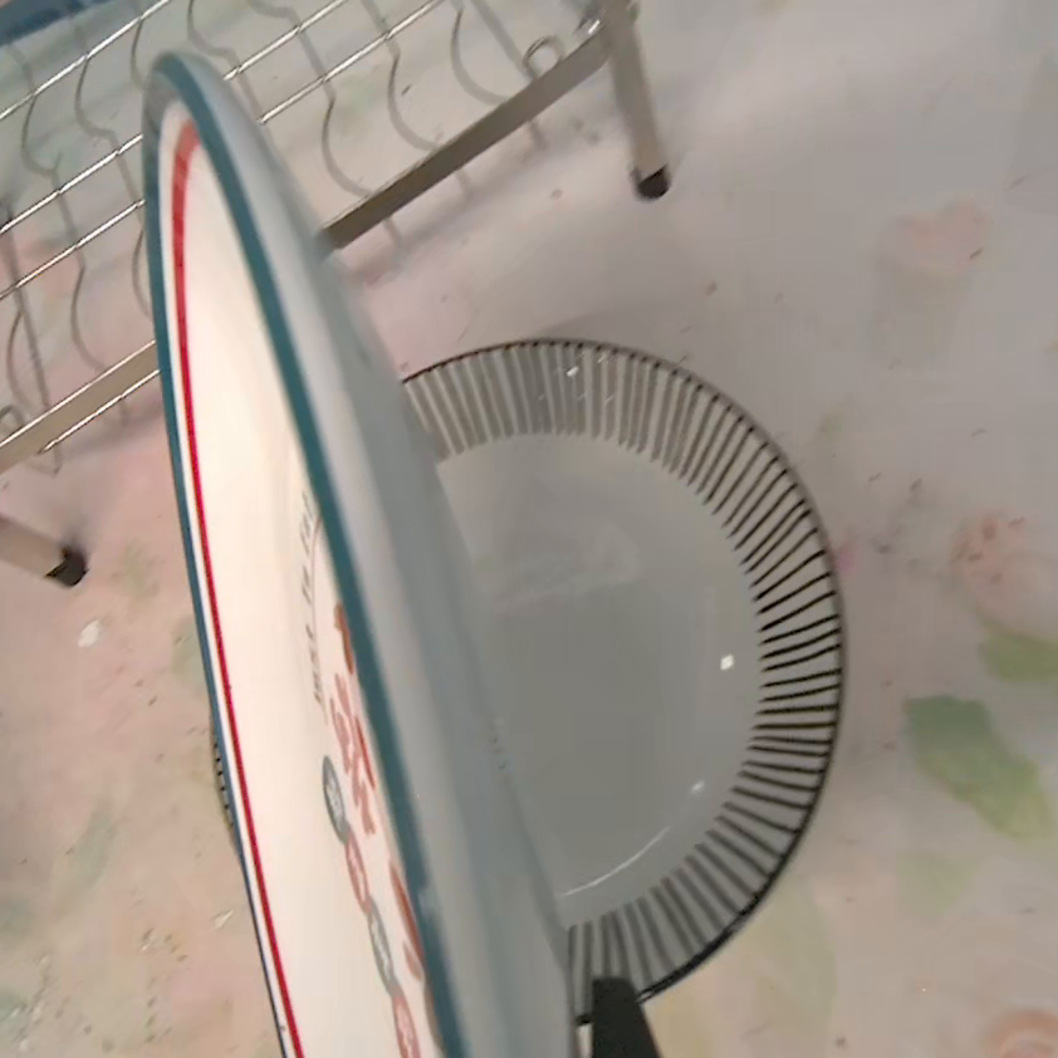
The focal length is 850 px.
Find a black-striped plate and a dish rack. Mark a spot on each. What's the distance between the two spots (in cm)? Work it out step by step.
Black-striped plate: at (638, 520), depth: about 29.7 cm
Dish rack: at (387, 8), depth: about 46.7 cm
Gap across the image: about 29.2 cm
Depth gap = 46.7 - 29.7 = 17.0 cm
Straight-line distance = sqrt(gap across the image^2 + depth gap^2) = sqrt(29.2^2 + 17.0^2) = 33.8 cm
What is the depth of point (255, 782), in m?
0.20
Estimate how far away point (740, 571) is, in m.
0.28
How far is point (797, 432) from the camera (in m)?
0.32
